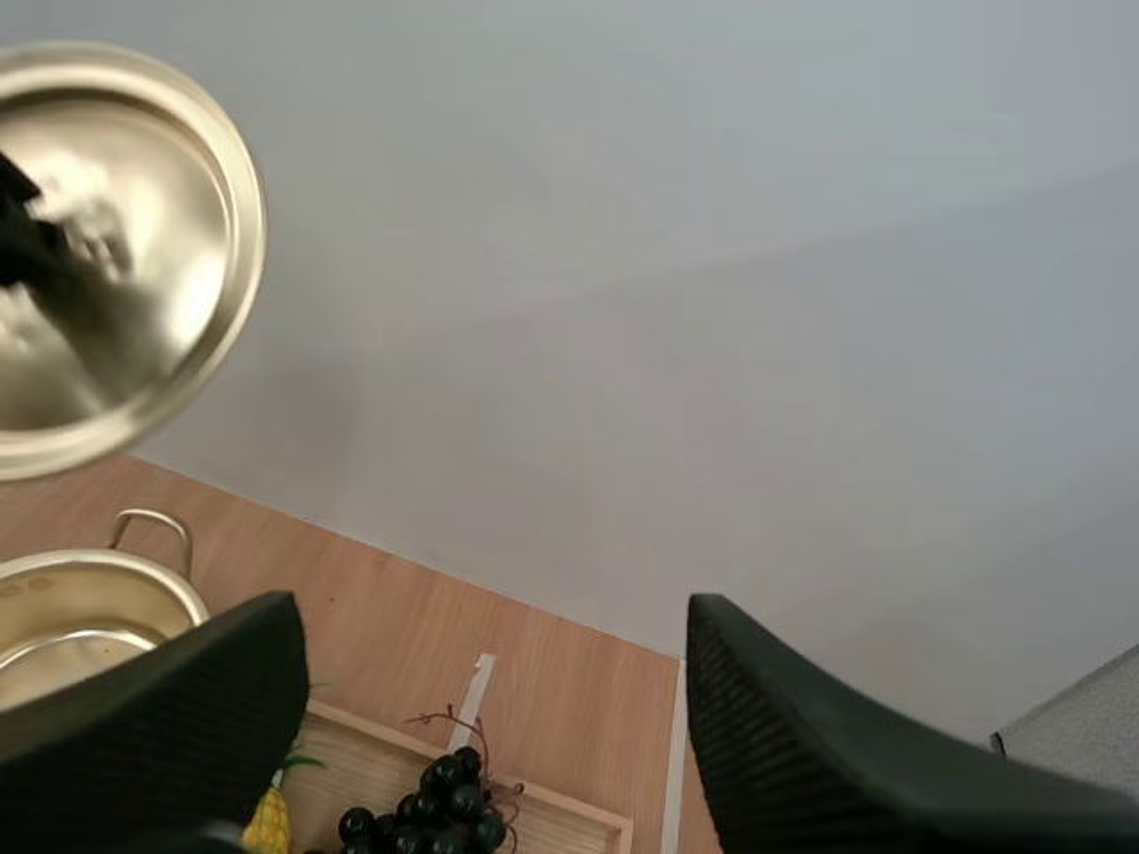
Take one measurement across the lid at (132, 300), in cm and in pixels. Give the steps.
Real size ~ 13.8 cm
Edges: (132, 54), (132, 440)
Size in the image = 440 - 54 = 386 px
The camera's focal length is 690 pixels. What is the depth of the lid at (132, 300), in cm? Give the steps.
Depth = focal length * real size / size in the image = 690 * 13.8 / 386 = 24.7 cm
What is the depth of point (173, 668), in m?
0.081
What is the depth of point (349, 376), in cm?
47.2
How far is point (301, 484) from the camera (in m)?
0.557
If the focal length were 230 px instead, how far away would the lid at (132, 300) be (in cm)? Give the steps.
Depth = focal length * real size / size in the image = 230 * 13.8 / 386 = 8.2 cm
